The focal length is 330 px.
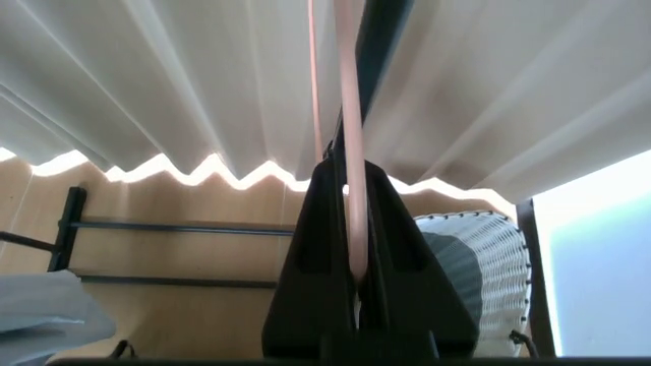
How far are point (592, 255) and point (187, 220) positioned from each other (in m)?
1.131

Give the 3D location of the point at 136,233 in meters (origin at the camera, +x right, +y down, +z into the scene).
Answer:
(-0.563, 0.143, 0.984)

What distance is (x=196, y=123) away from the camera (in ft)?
2.552

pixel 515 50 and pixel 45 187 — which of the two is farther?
pixel 45 187

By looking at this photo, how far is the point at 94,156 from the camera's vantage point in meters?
0.893

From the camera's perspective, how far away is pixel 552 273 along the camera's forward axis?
3.248 ft

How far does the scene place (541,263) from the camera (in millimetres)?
1026

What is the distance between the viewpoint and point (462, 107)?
747 mm

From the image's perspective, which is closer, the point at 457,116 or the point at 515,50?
the point at 515,50

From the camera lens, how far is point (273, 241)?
1.018 m

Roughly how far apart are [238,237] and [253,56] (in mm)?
604

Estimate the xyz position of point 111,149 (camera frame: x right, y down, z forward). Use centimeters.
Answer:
(-56.2, -9.3, 86.2)

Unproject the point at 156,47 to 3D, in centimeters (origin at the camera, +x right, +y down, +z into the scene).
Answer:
(-27.5, -22.5, 53.4)

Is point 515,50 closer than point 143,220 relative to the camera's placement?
Yes

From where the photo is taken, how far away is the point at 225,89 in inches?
25.87

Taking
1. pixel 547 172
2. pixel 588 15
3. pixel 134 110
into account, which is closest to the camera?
pixel 588 15

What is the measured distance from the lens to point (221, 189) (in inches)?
41.26

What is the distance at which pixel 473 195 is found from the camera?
3.842 ft

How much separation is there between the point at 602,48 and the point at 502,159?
0.451 metres

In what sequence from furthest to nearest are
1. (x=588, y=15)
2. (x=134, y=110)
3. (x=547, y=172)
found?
1. (x=547, y=172)
2. (x=134, y=110)
3. (x=588, y=15)

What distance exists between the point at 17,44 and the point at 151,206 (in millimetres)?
577

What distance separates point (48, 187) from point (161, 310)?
0.520m

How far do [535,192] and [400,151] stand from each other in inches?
18.35
